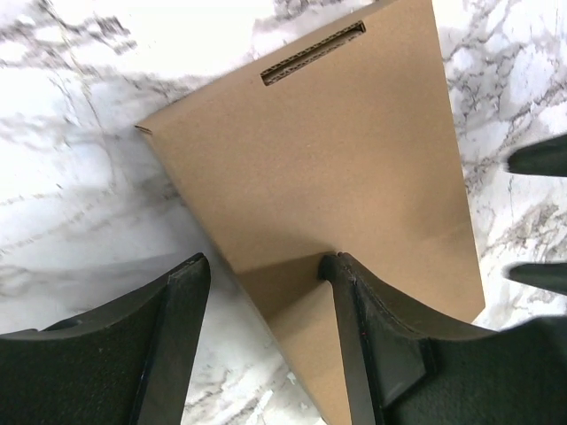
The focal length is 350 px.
Please find the distance between the box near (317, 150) and the gripper's fingertips. Say it as you would aloud. fifty-one millimetres
